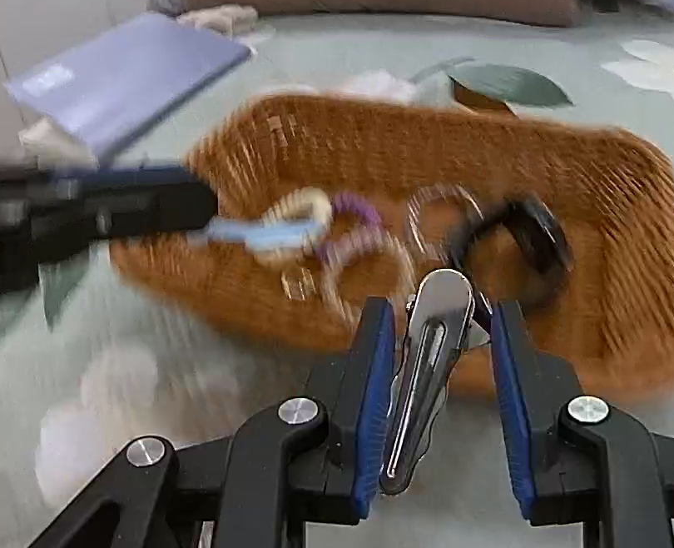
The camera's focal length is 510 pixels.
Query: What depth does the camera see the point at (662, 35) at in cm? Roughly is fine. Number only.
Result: 52
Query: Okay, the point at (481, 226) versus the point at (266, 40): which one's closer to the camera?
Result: point at (481, 226)
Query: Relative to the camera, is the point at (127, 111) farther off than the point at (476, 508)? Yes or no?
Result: Yes.
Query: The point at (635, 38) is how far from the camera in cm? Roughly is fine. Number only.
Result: 51
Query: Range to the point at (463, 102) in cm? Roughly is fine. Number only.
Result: 43
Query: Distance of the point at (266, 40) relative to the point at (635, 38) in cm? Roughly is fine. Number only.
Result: 48
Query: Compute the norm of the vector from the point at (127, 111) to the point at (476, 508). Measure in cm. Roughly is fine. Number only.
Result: 46
